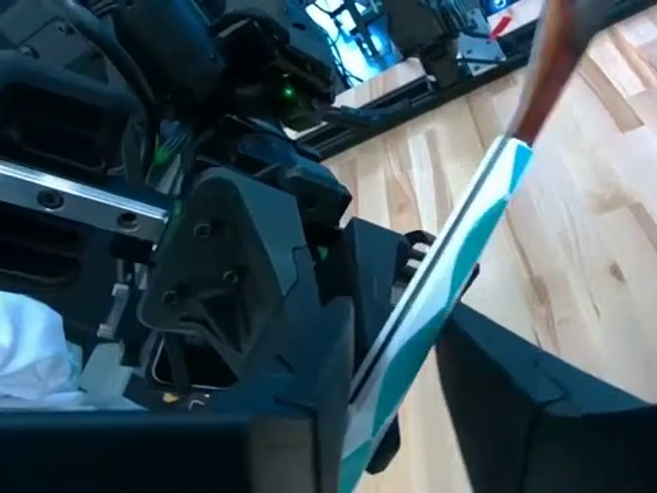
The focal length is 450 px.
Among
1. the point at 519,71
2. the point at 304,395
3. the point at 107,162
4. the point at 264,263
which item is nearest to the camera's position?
the point at 304,395

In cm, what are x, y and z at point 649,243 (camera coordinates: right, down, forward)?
(28.7, -0.3, 37.6)

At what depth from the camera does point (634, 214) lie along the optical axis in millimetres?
400

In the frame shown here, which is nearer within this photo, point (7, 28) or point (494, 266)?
point (7, 28)

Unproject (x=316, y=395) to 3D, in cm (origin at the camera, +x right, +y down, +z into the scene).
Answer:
(-0.2, 2.1, 6.3)

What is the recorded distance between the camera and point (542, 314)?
39.4cm

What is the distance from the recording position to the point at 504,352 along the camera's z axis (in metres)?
0.07

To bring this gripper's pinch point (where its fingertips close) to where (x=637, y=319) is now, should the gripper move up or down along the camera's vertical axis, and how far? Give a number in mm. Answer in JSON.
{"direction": "down", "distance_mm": 42}

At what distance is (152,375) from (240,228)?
0.312ft

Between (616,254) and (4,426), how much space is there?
1.489 feet

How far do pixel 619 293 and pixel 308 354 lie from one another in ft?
1.27

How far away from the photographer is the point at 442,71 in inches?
25.07

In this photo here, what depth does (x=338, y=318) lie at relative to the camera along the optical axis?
92 mm

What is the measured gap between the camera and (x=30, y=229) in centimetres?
14.3

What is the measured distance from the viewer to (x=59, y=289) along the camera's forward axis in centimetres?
14.2

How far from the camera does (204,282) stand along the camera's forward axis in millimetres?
139

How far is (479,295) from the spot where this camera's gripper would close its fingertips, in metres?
0.36

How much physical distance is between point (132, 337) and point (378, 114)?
591 millimetres

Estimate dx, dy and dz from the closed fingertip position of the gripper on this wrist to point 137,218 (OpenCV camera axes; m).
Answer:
(-0.075, -0.026, 0.030)

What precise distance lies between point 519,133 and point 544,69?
1.2 cm

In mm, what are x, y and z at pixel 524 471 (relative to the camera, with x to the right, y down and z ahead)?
(28, 32, 61)

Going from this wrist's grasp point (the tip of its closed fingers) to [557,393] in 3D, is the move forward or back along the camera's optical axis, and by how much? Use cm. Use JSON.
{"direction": "back", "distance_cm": 4.9}

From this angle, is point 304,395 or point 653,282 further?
point 653,282

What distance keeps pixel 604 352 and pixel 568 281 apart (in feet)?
0.24

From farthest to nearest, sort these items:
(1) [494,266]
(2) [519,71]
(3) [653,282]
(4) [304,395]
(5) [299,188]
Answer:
(2) [519,71] → (1) [494,266] → (3) [653,282] → (5) [299,188] → (4) [304,395]

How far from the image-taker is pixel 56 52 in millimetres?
181

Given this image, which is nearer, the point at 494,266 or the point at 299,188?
the point at 299,188
